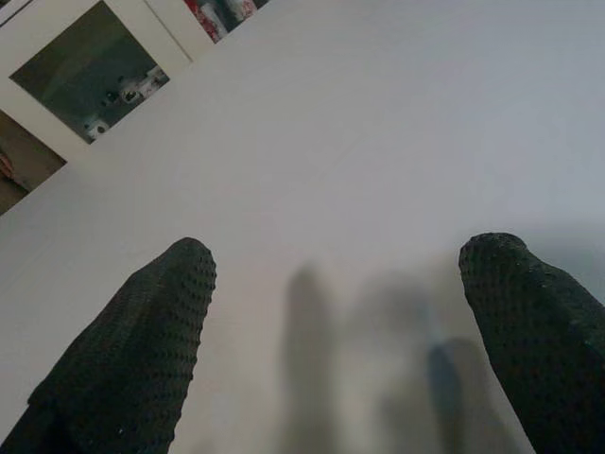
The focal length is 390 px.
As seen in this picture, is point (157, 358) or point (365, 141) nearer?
point (157, 358)

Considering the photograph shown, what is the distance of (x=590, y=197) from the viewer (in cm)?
11.3

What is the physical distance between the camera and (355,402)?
108 mm

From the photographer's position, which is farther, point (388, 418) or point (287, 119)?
point (287, 119)

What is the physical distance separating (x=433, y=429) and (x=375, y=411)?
16 millimetres

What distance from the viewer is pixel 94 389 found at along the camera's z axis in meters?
0.056

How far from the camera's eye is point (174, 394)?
0.074 metres

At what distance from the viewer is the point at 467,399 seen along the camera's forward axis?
9.4cm

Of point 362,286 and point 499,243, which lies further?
point 362,286

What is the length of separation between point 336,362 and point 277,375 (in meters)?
0.021

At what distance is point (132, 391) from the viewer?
0.200 ft

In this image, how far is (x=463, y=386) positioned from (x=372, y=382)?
25 mm

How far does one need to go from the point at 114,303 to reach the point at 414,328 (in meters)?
0.080

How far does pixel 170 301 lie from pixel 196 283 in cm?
1.7

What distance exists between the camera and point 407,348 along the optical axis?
11.0cm

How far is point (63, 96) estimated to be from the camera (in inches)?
31.65

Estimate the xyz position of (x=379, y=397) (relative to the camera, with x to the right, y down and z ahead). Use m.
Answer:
(0.020, 0.047, 0.106)

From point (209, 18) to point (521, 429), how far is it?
0.881 metres

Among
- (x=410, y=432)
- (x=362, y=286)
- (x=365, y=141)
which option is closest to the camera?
(x=410, y=432)

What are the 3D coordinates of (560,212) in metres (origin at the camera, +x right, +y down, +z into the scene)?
(0.077, -0.005, 0.115)

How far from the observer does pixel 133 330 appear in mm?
63

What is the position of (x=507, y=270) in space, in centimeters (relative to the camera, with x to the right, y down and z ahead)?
(4.2, 0.9, 8.0)

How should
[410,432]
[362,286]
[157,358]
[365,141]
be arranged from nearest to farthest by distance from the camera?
[157,358] → [410,432] → [362,286] → [365,141]
